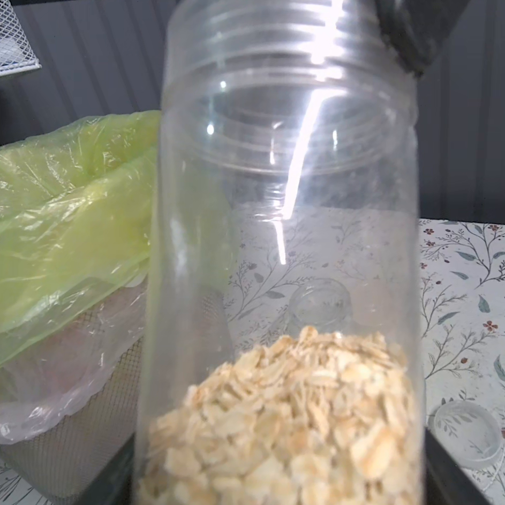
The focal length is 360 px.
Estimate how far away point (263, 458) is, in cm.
5.8
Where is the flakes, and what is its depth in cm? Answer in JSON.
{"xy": [281, 447], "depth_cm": 5.9}
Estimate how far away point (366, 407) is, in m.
0.063
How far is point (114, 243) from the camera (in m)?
0.212
